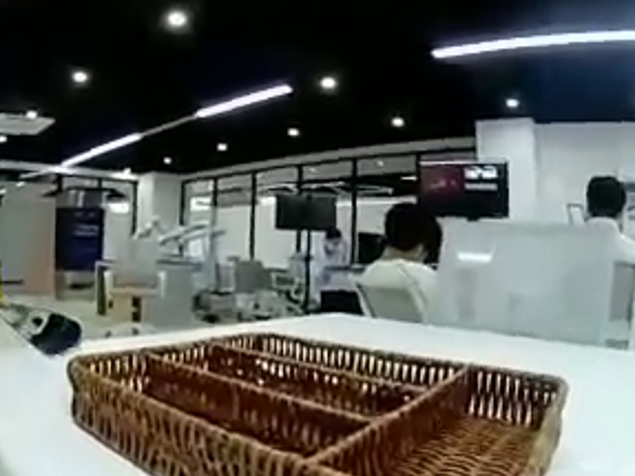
The point at (x=200, y=454) sits 0.230 meters from the camera.
Straight-line distance, the point at (x=576, y=366) to the point at (x=47, y=443): 0.720 meters.
The z-distance from the camera to the point at (x=441, y=324) is 1.072 meters.
Of the point at (x=242, y=207) and the point at (x=492, y=198), the one sitting further away is the point at (x=242, y=207).
Of the point at (x=529, y=262) and the point at (x=47, y=443), the more distant from the viewpoint is the point at (x=529, y=262).
The vector from the point at (x=492, y=198) to the point at (x=200, y=454) has a length of 2.821 meters.
Looking through the camera, the point at (x=576, y=366) is about 0.644 meters away.
